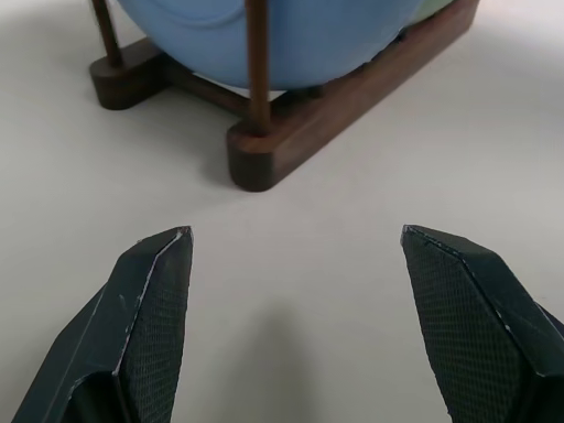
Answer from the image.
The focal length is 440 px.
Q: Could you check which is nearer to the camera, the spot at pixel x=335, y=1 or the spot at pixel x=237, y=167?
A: The spot at pixel x=335, y=1.
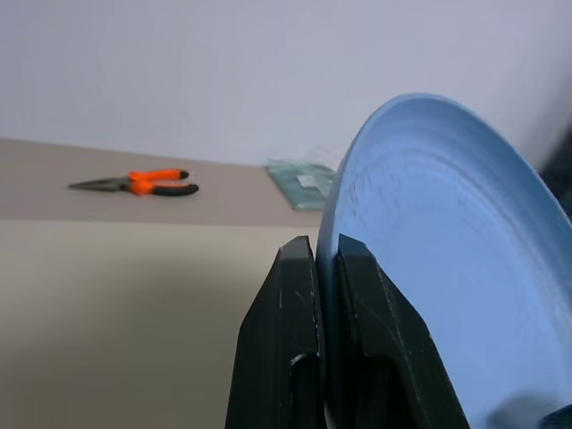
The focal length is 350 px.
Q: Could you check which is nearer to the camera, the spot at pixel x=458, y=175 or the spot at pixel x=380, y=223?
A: The spot at pixel x=380, y=223.
